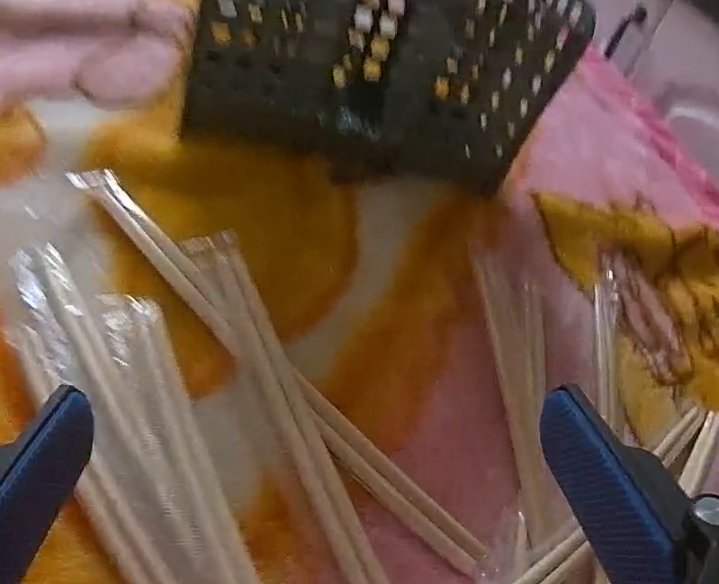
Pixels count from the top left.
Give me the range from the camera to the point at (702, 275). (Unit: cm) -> I'd say 33.5 cm.
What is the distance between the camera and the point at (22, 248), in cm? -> I'd estimate 17.4 cm.
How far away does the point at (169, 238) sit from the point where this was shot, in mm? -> The point at (169, 238) sits about 201 mm away.
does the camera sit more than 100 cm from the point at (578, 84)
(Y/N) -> N
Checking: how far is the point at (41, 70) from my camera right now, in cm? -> Somewhere near 23.7 cm.
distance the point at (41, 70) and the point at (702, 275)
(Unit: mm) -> Just about 430 mm.
